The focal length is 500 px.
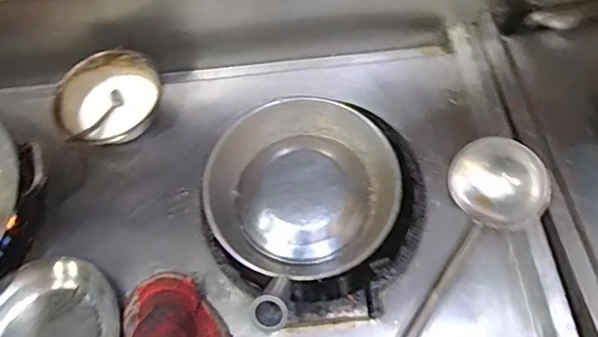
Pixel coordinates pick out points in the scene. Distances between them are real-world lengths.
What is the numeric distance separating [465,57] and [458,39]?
1.56 inches

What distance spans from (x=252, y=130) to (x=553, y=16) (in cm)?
57.5

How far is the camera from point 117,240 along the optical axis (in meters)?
0.786

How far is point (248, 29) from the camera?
991 mm

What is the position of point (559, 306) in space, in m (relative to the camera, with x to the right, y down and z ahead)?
(0.347, 0.180, 0.677)

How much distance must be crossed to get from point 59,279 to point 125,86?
33.3 cm

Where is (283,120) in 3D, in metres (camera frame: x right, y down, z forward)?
(-0.025, -0.079, 0.791)

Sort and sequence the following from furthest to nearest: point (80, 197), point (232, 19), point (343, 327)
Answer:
point (232, 19), point (80, 197), point (343, 327)

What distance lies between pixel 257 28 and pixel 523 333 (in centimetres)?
70.2

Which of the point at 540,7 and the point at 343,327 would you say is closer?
the point at 343,327

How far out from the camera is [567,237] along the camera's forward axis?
69.6cm

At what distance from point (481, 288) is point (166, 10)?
72.6 centimetres

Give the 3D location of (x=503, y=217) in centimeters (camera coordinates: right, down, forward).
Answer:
(29.5, 6.7, 72.2)

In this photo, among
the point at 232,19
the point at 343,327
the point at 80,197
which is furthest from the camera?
the point at 232,19

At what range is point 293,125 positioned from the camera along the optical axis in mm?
798

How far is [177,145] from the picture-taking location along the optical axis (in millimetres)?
857

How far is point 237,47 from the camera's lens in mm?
1036

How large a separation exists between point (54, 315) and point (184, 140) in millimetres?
318

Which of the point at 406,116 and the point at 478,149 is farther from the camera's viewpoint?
the point at 406,116

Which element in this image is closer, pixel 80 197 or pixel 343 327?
pixel 343 327

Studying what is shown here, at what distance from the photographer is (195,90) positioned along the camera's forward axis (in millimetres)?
910

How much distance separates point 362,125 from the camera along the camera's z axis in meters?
0.771

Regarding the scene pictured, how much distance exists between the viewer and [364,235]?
0.733m
